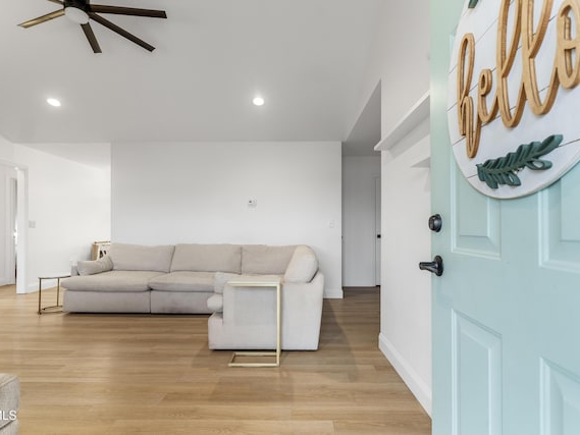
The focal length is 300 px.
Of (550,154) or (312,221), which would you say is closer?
(550,154)

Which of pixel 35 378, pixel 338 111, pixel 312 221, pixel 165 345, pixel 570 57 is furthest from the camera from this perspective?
pixel 312 221

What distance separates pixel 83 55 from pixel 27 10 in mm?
555

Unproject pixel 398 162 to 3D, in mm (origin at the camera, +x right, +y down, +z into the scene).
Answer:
(845, -431, 2381)

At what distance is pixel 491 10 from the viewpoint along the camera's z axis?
0.70 metres

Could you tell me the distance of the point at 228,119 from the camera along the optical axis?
4350 millimetres

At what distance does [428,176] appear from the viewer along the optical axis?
1872 millimetres

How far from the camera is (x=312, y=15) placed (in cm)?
294

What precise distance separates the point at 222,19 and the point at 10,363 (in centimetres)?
360

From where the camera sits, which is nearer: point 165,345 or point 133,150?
point 165,345

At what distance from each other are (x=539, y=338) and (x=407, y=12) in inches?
89.7

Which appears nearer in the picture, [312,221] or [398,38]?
[398,38]

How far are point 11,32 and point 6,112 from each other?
62.5 inches

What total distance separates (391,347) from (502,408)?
6.28ft

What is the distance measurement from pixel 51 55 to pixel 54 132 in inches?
64.0

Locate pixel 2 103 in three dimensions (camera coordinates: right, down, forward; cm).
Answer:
(-391, -155, 412)

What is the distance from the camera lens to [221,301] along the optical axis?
274cm

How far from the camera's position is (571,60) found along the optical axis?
0.50m

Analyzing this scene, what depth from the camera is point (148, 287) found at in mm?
3834

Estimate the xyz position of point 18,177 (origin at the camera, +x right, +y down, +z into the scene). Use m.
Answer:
(-4.45, -0.65, 4.98)

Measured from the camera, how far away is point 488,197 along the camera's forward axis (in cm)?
73

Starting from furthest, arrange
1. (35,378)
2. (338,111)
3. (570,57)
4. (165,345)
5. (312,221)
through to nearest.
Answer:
(312,221) > (338,111) > (165,345) > (35,378) > (570,57)

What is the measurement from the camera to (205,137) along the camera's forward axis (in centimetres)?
474
